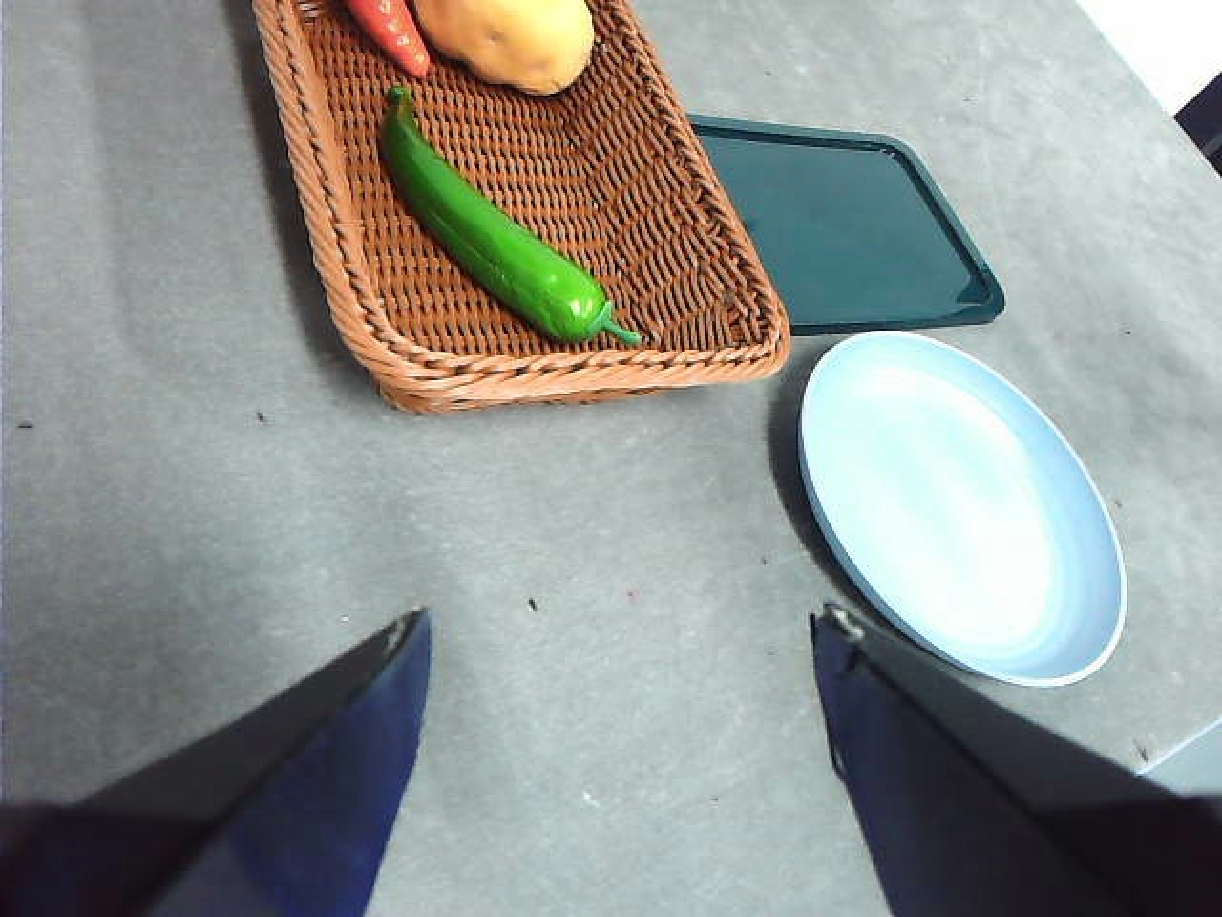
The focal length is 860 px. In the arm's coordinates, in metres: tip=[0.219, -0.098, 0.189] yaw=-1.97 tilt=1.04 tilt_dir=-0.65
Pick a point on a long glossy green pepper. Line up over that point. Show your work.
Long glossy green pepper: at (493, 241)
Where the gripper would land: (397, 871)
Offset right in the picture ≈ -0.005 m (measured in the arm's xy plane; from this camera angle, the point appears right of the landing spot)
Offset up in the picture ≈ 0.237 m
Picture right, in the arm's axes = (cos(yaw), sin(yaw)) = (cos(-1.97), sin(-1.97)) = (-0.389, -0.921)
Picture up, in the arm's axes = (-sin(yaw), cos(yaw)) = (0.921, -0.389)
Move = offset right * picture right + offset up * picture up = -0.005 * (-0.389, -0.921) + 0.237 * (0.921, -0.389) = (0.220, -0.088) m
Goal = tip + move = (0.219, -0.098) + (0.220, -0.088) = (0.439, -0.186) m
Distance to move = sqrt(0.220^2 + (-0.088)^2) = 0.237 m
Lined up before the move (within 0.02 m)? 0.237 >= 0.02, so no
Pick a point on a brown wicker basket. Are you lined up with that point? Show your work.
Brown wicker basket: at (346, 230)
Where the gripper would land: (397, 871)
Offset right in the picture ≈ -0.061 m
Offset up in the picture ≈ 0.190 m
Picture right, in the arm's axes = (cos(yaw), sin(yaw)) = (cos(-1.97), sin(-1.97)) = (-0.389, -0.921)
Picture up, in the arm's axes = (-sin(yaw), cos(yaw)) = (0.921, -0.389)
Move = offset right * picture right + offset up * picture up = -0.061 * (-0.389, -0.921) + 0.190 * (0.921, -0.389) = (0.199, -0.018) m
Goal = tip + move = (0.219, -0.098) + (0.199, -0.018) = (0.418, -0.116) m
Distance to move = sqrt(0.199^2 + (-0.018)^2) = 0.200 m
Lined up (within 0.02 m)? 0.200 >= 0.02, so no
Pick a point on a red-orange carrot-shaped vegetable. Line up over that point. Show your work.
Red-orange carrot-shaped vegetable: at (392, 29)
Where the gripper would land: (397, 871)
Offset right in the picture ≈ -0.066 m
Offset up in the picture ≈ 0.359 m
Picture right, in the arm's axes = (cos(yaw), sin(yaw)) = (cos(-1.97), sin(-1.97)) = (-0.389, -0.921)
Picture up, in the arm's axes = (-sin(yaw), cos(yaw)) = (0.921, -0.389)
Move = offset right * picture right + offset up * picture up = -0.066 * (-0.389, -0.921) + 0.359 * (0.921, -0.389) = (0.356, -0.079) m
Goal = tip + move = (0.219, -0.098) + (0.356, -0.079) = (0.575, -0.177) m
Distance to move = sqrt(0.356^2 + (-0.079)^2) = 0.365 m
Lined up before the move (within 0.02 m)? 0.365 >= 0.02, so no
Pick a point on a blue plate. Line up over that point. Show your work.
Blue plate: at (965, 501)
Where the gripper would land: (397, 871)
Offset right in the picture ≈ 0.276 m
Offset up in the picture ≈ 0.203 m
Picture right, in the arm's axes = (cos(yaw), sin(yaw)) = (cos(-1.97), sin(-1.97)) = (-0.389, -0.921)
Picture up, in the arm's axes = (-sin(yaw), cos(yaw)) = (0.921, -0.389)
Move = offset right * picture right + offset up * picture up = 0.276 * (-0.389, -0.921) + 0.203 * (0.921, -0.389) = (0.080, -0.333) m
Goal = tip + move = (0.219, -0.098) + (0.080, -0.333) = (0.299, -0.431) m
Distance to move = sqrt(0.080^2 + (-0.333)^2) = 0.342 m
Lined up before the move (within 0.02 m)? 0.342 >= 0.02, so no
